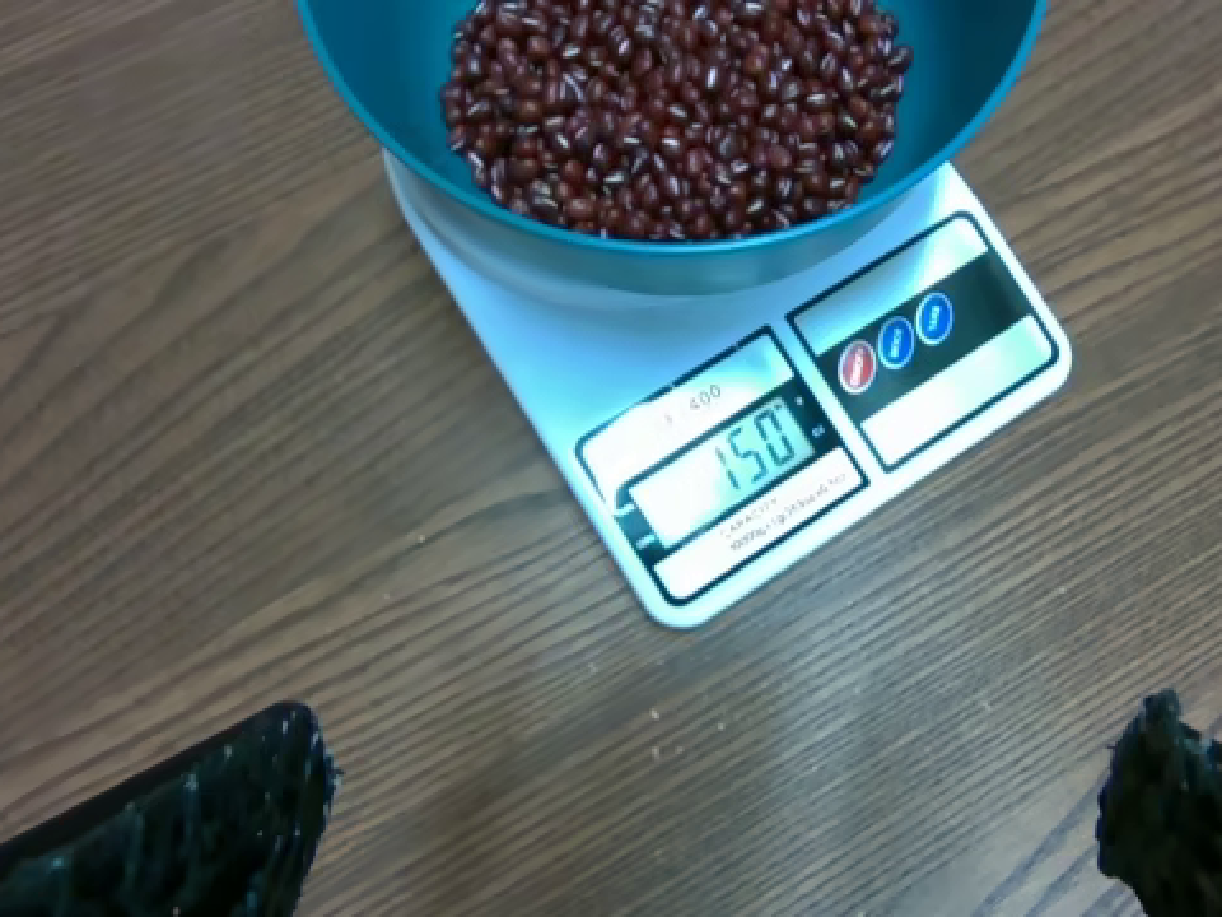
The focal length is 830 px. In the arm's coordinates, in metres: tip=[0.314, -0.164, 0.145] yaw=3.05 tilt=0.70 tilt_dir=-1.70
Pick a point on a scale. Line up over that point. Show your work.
Scale: at (744, 459)
Going straight down, the gripper lands at: (714, 701)
Offset right in the image ≈ 0.008 m
Offset up in the image ≈ 0.069 m
Image right, in the arm's axes = (cos(yaw), sin(yaw)) = (cos(3.05), sin(3.05)) = (-0.996, 0.091)
Image up, in the arm's axes = (-sin(yaw), cos(yaw)) = (-0.091, -0.996)
Move = offset right × image right + offset up × image up = 0.008 × (-0.996, 0.091) + 0.069 × (-0.091, -0.996) = (-0.014, -0.068) m
New position = tip + move = (0.314, -0.164) + (-0.014, -0.068) = (0.300, -0.232) m
Distance to move = √((-0.014)² + (-0.068)²) = 0.069 m
Already lined up (within 0.02 m)? 0.069 ≥ 0.02, so no
